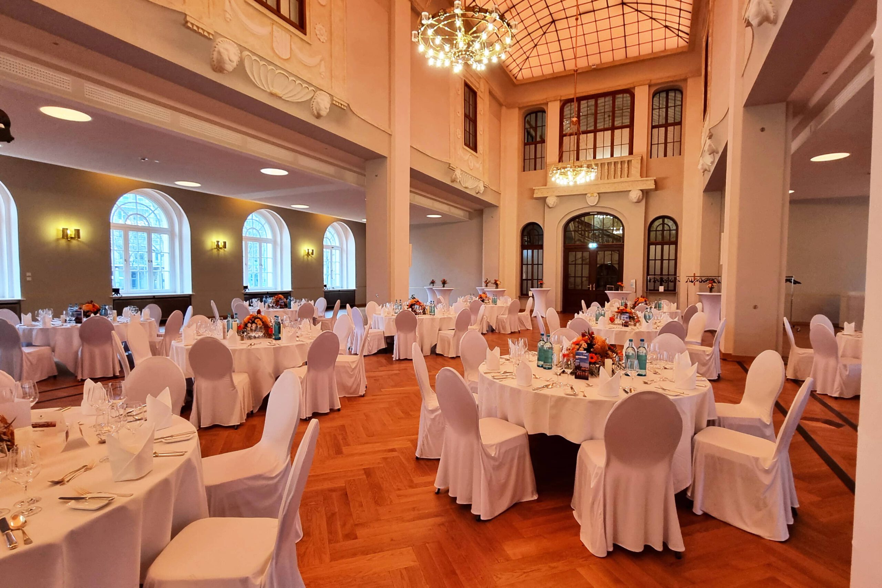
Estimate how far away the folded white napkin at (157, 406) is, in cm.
220.7
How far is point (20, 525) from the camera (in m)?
1.35
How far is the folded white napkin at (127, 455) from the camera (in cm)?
167.6
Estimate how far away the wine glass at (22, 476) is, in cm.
160.0
